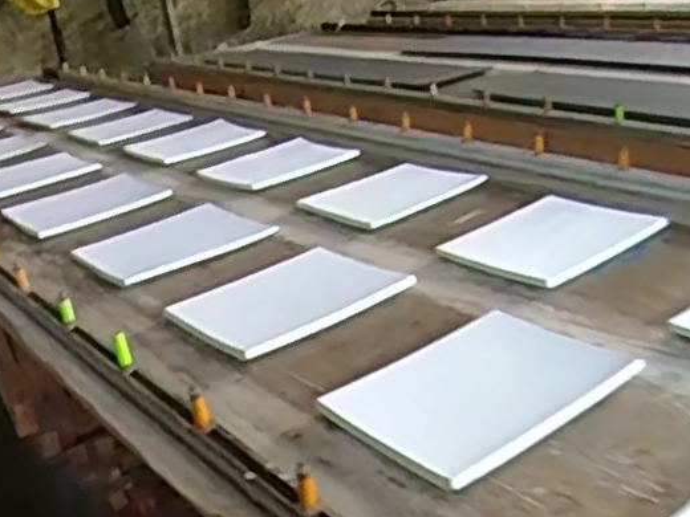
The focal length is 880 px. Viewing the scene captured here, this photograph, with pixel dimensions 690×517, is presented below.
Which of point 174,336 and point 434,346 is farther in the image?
point 174,336

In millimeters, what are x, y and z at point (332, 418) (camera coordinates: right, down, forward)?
(-13, 165, 930)

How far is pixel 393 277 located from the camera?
3.990ft

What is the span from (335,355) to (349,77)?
175.9 cm

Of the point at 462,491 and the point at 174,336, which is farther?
the point at 174,336

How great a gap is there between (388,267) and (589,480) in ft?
1.745

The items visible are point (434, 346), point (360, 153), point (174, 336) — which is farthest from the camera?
point (360, 153)

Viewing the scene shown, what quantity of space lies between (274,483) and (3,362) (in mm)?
1034

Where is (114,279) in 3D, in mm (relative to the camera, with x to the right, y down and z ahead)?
(-348, 30, 1353)

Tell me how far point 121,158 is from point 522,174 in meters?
0.983

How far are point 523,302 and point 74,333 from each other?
1.877ft

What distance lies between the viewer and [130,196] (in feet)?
5.699

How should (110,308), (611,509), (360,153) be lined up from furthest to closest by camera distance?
(360,153), (110,308), (611,509)

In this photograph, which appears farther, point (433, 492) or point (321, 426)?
point (321, 426)

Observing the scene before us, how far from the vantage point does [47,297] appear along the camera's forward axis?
4.052 ft

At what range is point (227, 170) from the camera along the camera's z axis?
1845 millimetres

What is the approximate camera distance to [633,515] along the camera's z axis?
2.450 ft

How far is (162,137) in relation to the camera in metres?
2.290

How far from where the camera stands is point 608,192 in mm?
1438

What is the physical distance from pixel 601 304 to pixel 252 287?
484mm

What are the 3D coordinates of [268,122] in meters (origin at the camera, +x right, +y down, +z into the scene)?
(-0.183, -0.328, 2.106)

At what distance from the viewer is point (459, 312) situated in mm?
1135

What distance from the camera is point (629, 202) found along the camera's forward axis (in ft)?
4.535
